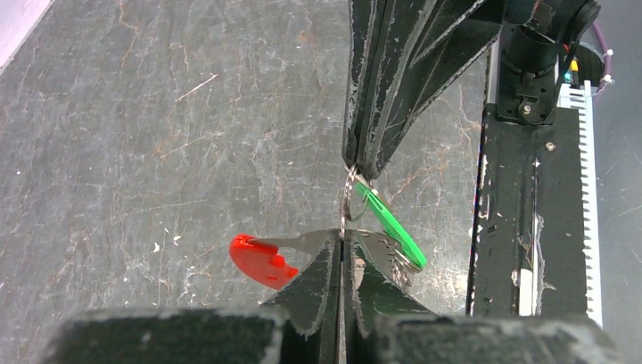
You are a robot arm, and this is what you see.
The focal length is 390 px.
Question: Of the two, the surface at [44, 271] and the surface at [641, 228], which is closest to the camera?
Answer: the surface at [641, 228]

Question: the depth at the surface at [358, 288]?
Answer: about 9 cm

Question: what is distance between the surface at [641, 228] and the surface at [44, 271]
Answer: about 67 cm

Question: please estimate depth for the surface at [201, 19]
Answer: about 61 cm

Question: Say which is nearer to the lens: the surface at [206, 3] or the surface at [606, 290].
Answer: the surface at [606, 290]

